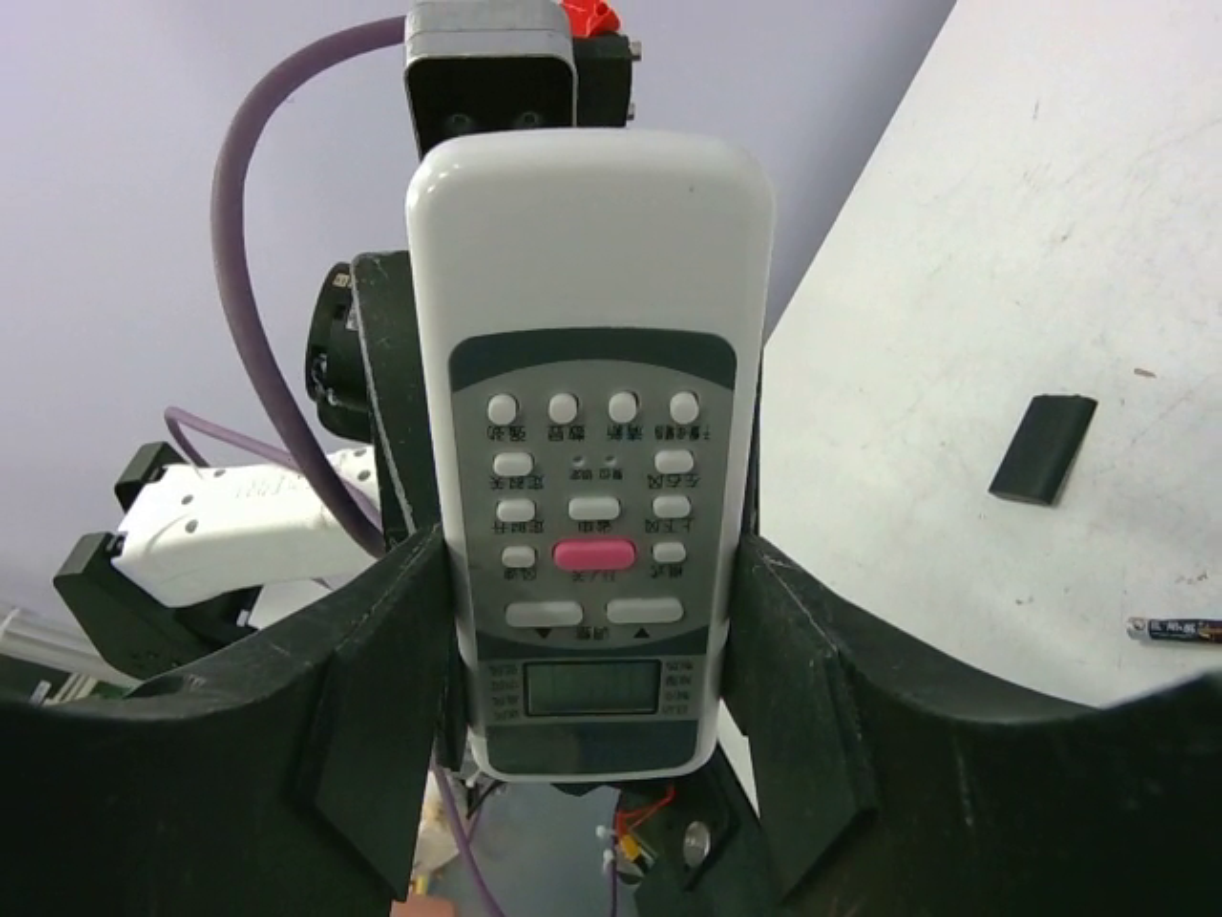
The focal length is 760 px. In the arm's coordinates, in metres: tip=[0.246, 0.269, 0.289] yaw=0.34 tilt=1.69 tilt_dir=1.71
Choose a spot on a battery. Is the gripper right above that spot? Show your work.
Battery: at (1175, 625)
Where the gripper would land: right of the picture
Error right in the picture ≈ 0.008 m, ignoring height (the point only appears left of the landing spot because of the viewpoint)
Error up in the picture ≈ 0.097 m
Picture right, in the arm's axes = (cos(yaw), sin(yaw)) = (cos(0.34), sin(0.34)) = (0.943, 0.333)
Picture up, in the arm's axes = (-sin(yaw), cos(yaw)) = (-0.333, 0.943)
Move = error right × picture right + error up × picture up = 0.008 × (0.943, 0.333) + 0.097 × (-0.333, 0.943) = (-0.025, 0.094) m
New position = tip + move = (0.246, 0.269) + (-0.025, 0.094) = (0.221, 0.363) m
Length of the move = √((-0.025)² + 0.094²) = 0.097 m
Lined up (within 0.02 m)? 0.097 ≥ 0.02, so no
